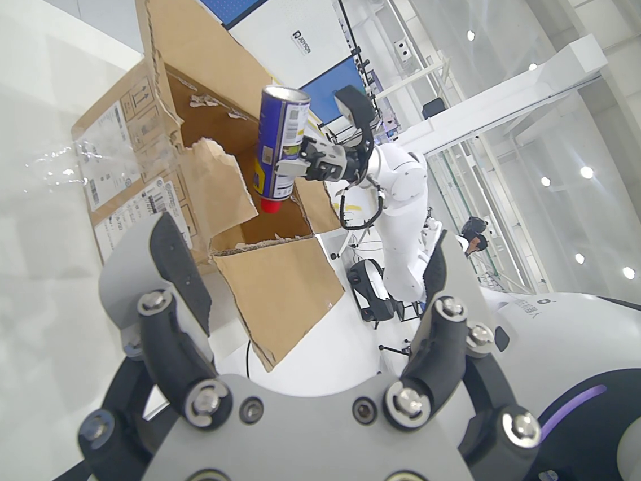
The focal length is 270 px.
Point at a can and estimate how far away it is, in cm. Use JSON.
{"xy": [284, 108], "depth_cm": 31.9}
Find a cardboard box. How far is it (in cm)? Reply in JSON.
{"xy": [171, 139], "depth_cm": 17.5}
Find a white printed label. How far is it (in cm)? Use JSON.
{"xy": [108, 165], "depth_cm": 30.8}
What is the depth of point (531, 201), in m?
5.756
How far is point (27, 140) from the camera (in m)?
0.292
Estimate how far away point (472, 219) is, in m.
2.755
